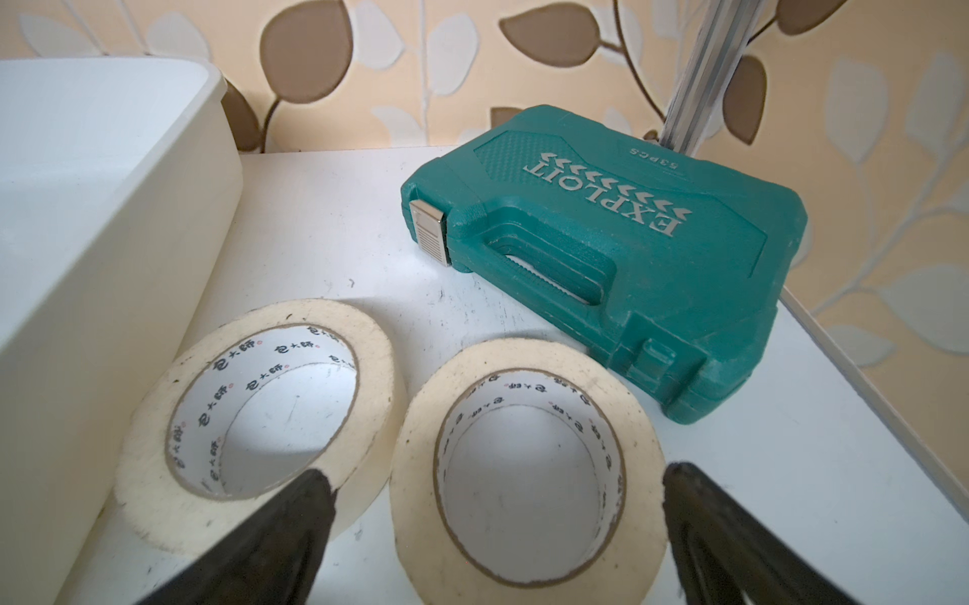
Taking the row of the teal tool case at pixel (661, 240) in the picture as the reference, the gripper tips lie below it.
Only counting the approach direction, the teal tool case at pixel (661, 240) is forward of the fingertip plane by 14.1cm.
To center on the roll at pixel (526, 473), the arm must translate right.
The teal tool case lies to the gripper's right.
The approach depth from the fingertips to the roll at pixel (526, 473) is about 5.5cm.
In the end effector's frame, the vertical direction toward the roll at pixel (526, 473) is down.
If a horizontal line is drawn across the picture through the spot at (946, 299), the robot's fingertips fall below it.
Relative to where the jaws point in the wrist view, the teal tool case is 2.3cm up.
